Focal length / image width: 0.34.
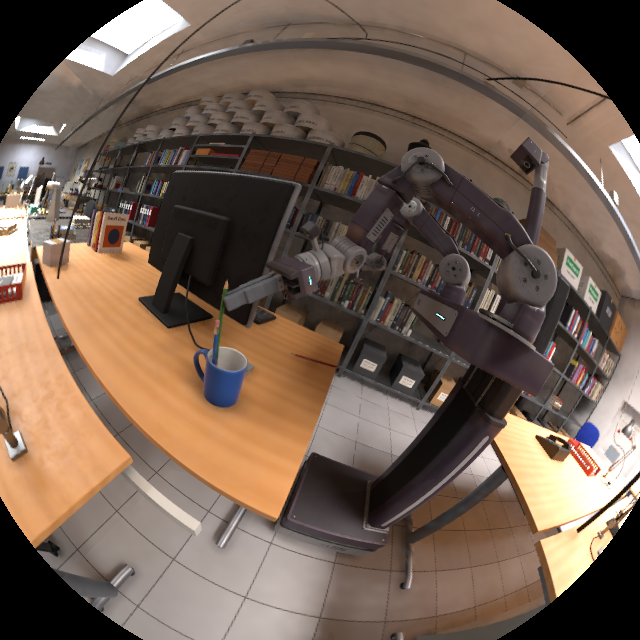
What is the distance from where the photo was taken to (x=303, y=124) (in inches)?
66.77

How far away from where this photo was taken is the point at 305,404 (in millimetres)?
489

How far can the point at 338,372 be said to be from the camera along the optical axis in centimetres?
217.3

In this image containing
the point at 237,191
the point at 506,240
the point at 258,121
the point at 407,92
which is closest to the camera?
the point at 506,240

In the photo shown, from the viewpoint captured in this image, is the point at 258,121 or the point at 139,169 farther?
the point at 139,169

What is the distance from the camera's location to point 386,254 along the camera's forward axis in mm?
794

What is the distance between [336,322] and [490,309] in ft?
5.738

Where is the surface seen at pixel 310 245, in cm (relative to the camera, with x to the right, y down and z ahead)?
(-11.2, -87.7, 249.2)

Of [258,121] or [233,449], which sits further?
[258,121]

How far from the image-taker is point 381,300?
6.428 ft

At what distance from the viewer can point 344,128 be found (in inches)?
80.15

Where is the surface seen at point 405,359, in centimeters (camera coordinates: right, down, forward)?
(92.9, 42.9, 224.5)

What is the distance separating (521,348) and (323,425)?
141.5 centimetres

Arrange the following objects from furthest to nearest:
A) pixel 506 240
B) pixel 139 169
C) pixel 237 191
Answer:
pixel 139 169 → pixel 237 191 → pixel 506 240

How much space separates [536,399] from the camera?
1.787m

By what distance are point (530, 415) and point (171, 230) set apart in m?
4.280

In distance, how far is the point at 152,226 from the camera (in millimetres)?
2481

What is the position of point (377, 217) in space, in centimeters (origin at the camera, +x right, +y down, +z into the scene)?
(11.3, -20.2, 39.1)

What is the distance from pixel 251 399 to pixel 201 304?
0.494 m

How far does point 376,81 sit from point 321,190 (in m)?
1.692

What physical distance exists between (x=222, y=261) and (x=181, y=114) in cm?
496.3

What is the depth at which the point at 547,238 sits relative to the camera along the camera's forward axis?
1365 millimetres

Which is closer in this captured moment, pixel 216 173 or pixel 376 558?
pixel 216 173
